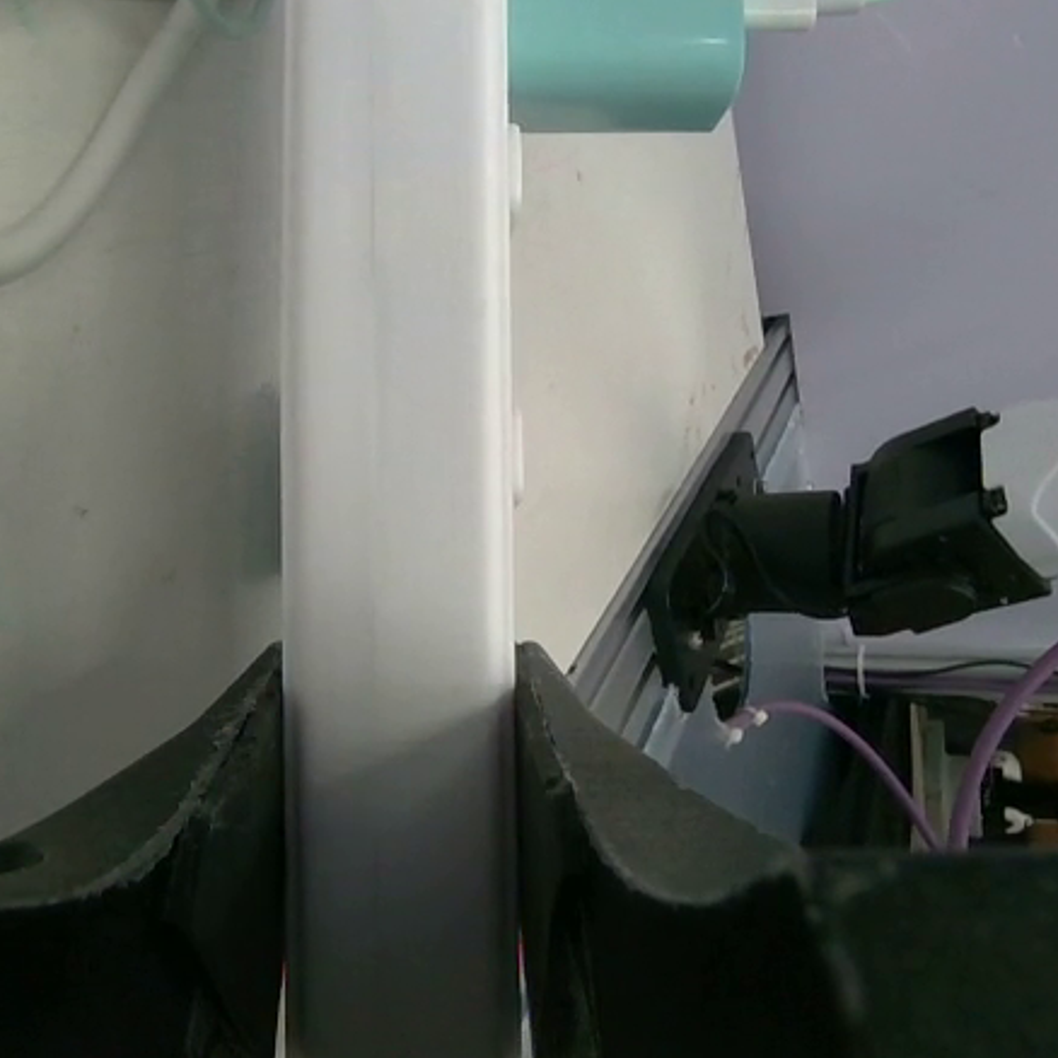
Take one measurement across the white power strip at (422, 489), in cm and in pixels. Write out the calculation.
Actual span ~ 2.8 cm
Opposite edges: (281, 491), (508, 488)
Span in pixels = sqrt((508 - 281)**2 + (491 - 488)**2) = 227 px
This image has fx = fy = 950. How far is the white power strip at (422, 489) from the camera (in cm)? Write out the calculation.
Depth = focal length * actual span / span in pixels = 950 * 2.8 / 227 = 11.7 cm
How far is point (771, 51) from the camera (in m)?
0.648
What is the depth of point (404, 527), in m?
0.117
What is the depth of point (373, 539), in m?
0.117
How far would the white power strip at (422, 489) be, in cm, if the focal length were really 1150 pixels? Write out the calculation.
Depth = focal length * actual span / span in pixels = 1150 * 2.8 / 227 = 14.2 cm
